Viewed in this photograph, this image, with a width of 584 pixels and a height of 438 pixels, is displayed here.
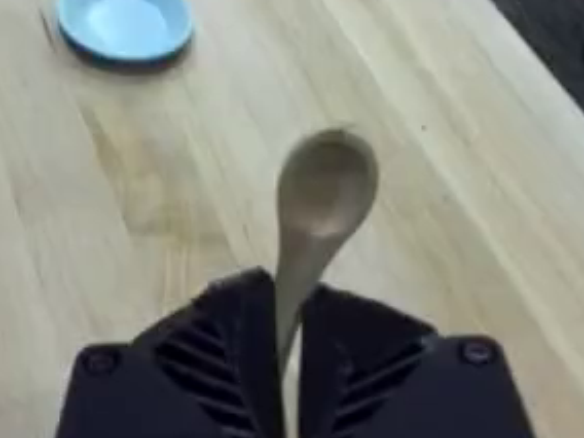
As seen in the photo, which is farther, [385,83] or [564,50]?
[564,50]

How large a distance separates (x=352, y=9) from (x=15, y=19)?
0.217 m

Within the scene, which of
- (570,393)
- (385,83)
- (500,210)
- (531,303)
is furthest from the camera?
(385,83)

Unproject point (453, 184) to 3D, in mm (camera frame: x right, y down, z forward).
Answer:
(93, -20, 436)

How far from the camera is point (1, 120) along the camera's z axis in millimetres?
386

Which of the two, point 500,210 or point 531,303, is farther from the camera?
point 500,210

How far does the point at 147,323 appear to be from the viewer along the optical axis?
1.108 feet

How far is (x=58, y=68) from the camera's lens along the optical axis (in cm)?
41.6

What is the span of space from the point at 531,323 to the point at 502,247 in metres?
0.047

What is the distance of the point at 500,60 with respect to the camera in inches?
20.34

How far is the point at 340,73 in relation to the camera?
1.540 ft

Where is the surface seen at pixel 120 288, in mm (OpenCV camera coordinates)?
(-79, 32, 345)

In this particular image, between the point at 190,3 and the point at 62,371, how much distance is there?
25.9 centimetres

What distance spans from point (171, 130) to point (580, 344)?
243mm

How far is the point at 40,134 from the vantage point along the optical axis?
0.387m

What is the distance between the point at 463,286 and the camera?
39.4cm

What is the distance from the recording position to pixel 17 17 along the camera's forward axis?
1.418 ft
